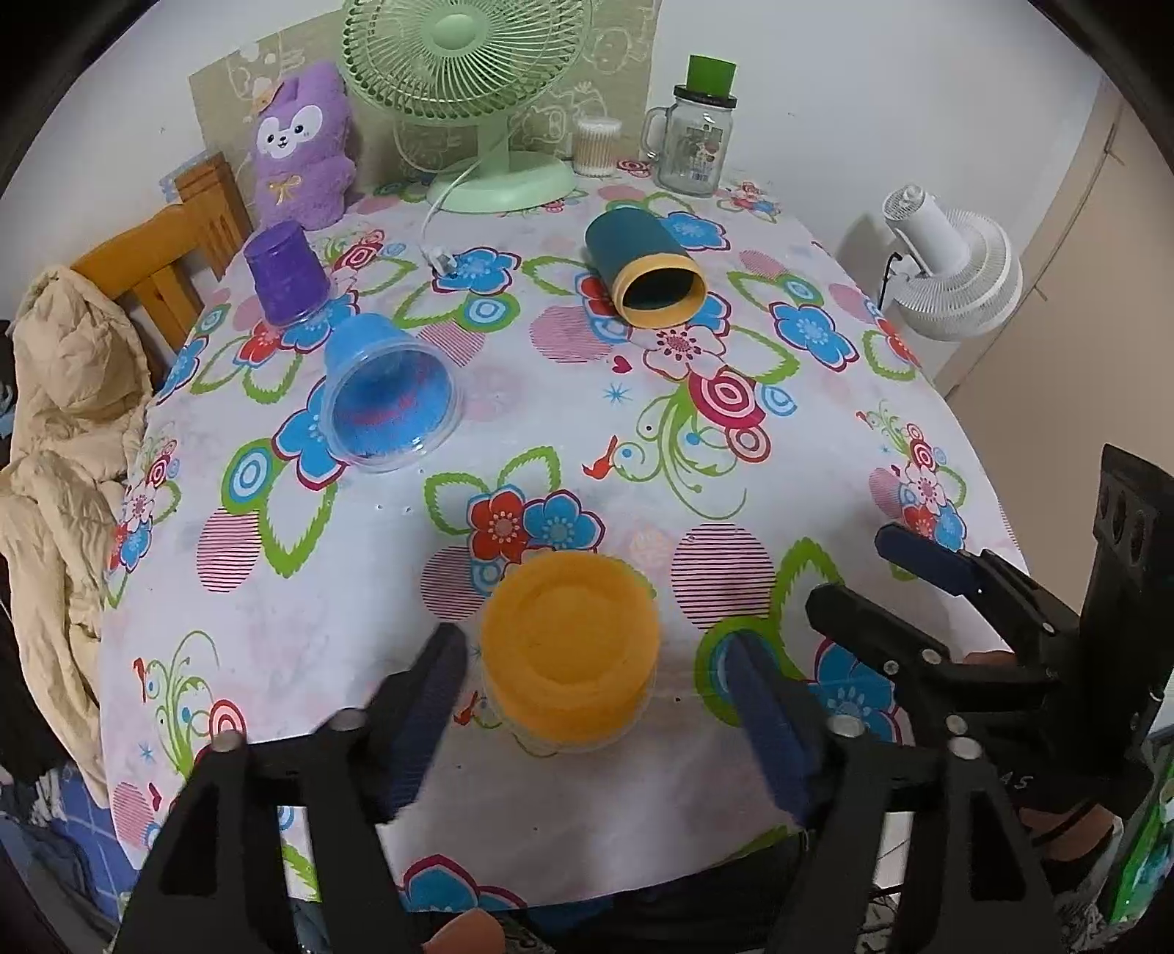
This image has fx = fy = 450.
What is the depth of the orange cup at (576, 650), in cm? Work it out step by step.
Physical size ≈ 5.2 cm
Opposite edges: (480, 650), (659, 650)
Size in the image = 659 − 480 = 179 px
Depth = focal length × physical size / size in the image = 450 × 5.2 / 179 = 13.1 cm
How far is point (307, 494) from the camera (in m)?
0.23
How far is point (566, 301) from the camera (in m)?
0.31
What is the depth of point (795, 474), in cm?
25.5
